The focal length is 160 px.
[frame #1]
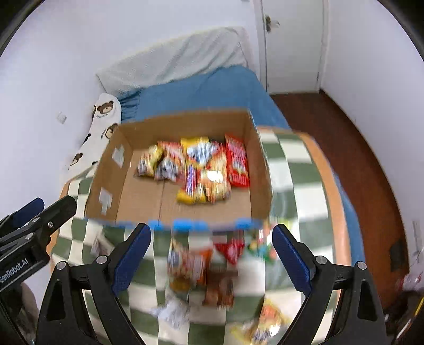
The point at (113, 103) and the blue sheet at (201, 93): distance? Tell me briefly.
Roughly 3 feet.
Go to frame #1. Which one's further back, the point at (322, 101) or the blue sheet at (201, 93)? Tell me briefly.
The point at (322, 101), by depth.
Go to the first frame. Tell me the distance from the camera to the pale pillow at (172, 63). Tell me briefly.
4 feet, roughly.
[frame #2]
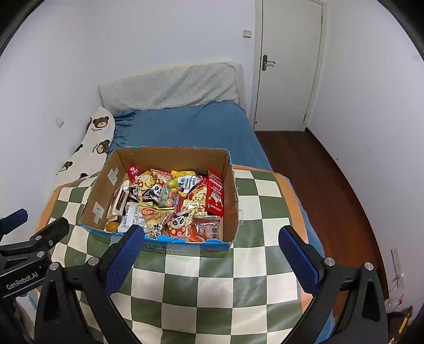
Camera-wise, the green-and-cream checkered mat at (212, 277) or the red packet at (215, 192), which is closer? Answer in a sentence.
The green-and-cream checkered mat is closer.
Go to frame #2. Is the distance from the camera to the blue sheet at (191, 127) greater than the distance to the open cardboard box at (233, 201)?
Yep.
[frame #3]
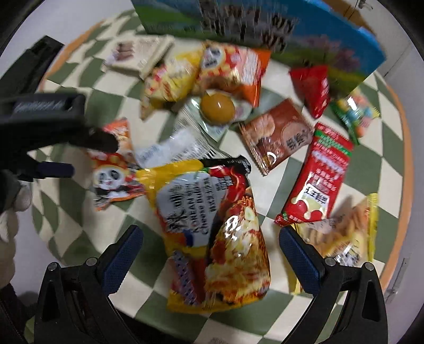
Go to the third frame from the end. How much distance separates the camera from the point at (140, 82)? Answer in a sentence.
I'd estimate 5 feet.
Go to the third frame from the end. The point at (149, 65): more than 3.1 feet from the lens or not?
Yep.
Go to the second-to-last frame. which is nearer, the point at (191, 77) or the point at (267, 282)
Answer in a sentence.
The point at (267, 282) is in front.
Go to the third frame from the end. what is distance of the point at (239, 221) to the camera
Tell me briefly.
About 1 foot.
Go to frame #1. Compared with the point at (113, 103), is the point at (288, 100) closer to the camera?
Nope.
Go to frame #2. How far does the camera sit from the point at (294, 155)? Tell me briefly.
Depth: 6 feet.
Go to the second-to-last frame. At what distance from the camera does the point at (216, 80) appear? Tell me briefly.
Depth: 5 feet.
